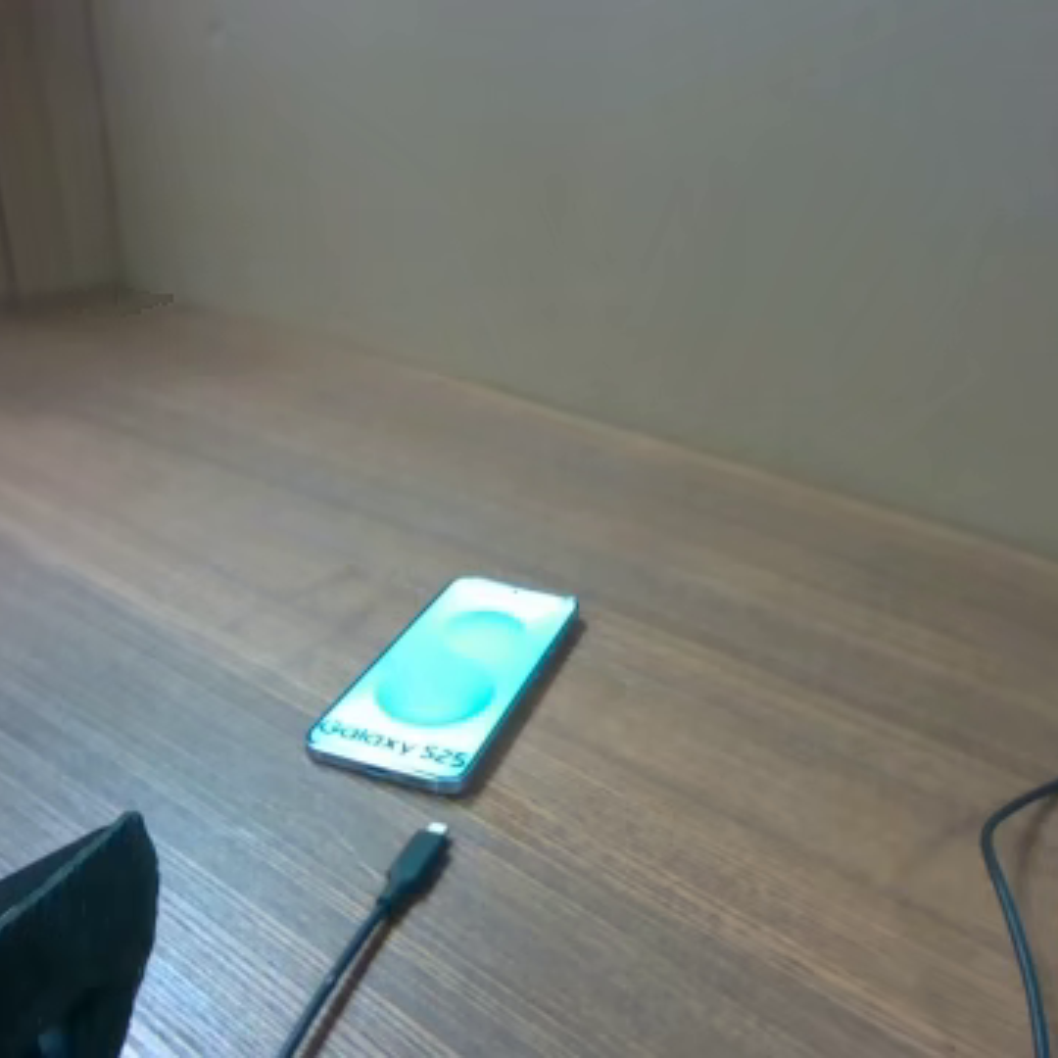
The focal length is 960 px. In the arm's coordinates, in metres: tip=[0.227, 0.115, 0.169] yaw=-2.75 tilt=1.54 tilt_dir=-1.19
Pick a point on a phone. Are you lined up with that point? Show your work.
Phone: at (412, 721)
Going straight down, the gripper lands: below the picture
Error right in the picture: about -0.066 m
Error up in the picture: about 0.238 m
Picture right, in the arm's axes = (cos(yaw), sin(yaw)) = (cos(-2.75), sin(-2.75)) = (-0.924, -0.382)
Picture up, in the arm's axes = (-sin(yaw), cos(yaw)) = (0.382, -0.924)
Move = error right * picture right + error up * picture up = -0.066 * (-0.924, -0.382) + 0.238 * (0.382, -0.924) = (0.152, -0.195) m
New position = tip + move = (0.227, 0.115) + (0.152, -0.195) = (0.379, -0.080) m
Length of the move = sqrt(0.152^2 + (-0.195)^2) = 0.247 m
Lined up (within 0.02 m)? 0.247 >= 0.02, so no
